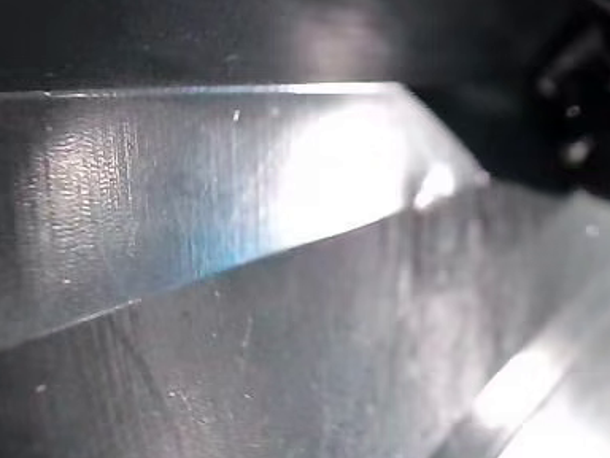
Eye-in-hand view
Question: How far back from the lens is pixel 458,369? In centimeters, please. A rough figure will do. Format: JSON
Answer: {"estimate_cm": 11}

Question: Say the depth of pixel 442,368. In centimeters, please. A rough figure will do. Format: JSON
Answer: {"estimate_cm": 11}

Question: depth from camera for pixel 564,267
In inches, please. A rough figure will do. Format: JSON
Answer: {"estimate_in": 6}

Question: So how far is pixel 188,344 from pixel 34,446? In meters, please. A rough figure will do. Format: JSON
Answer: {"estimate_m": 0.03}

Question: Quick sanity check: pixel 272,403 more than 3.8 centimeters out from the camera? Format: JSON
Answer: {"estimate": true}

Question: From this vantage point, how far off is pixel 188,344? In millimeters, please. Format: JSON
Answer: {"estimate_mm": 96}

